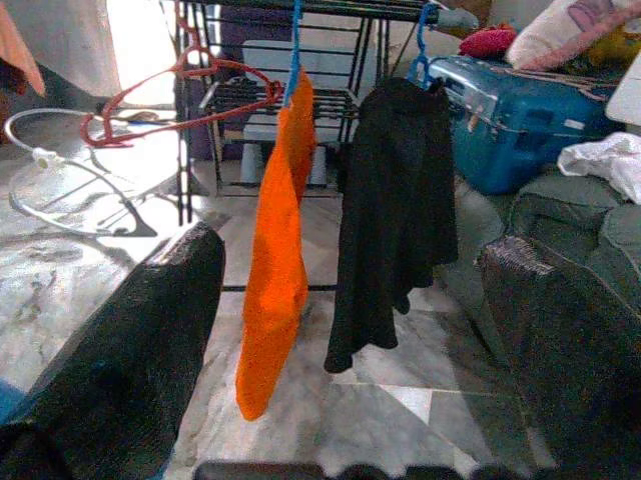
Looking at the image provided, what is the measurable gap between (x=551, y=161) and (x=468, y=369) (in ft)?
1.814

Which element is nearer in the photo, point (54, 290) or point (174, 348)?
point (174, 348)

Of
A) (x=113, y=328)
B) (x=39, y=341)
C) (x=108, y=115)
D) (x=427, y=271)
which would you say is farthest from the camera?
(x=39, y=341)

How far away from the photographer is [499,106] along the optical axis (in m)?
0.910

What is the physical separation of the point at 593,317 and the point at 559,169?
3.058 ft

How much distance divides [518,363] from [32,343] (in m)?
1.189

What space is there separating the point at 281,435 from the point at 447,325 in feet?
1.884

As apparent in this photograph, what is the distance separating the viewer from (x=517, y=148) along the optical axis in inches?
36.18

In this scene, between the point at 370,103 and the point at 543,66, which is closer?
the point at 370,103

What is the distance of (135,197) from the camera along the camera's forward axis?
1310 mm

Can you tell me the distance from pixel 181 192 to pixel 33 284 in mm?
515

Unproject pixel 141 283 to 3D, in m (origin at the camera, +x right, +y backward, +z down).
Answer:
(-0.031, -0.070, 0.008)

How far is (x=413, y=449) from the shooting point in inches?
34.05

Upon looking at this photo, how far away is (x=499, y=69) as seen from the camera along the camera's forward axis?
3.355ft

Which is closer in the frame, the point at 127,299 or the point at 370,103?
the point at 127,299

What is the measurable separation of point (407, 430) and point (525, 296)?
0.932 meters

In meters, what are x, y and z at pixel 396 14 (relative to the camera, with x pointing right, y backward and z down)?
(0.117, -0.632, -0.348)

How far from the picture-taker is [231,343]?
3.439ft

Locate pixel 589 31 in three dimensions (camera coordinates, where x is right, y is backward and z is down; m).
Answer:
(0.627, -0.949, -0.481)

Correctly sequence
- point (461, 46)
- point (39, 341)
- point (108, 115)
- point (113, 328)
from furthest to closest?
1. point (461, 46)
2. point (39, 341)
3. point (108, 115)
4. point (113, 328)

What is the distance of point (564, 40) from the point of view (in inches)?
38.15

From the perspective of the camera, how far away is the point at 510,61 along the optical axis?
41.12 inches

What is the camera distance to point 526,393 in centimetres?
8.4
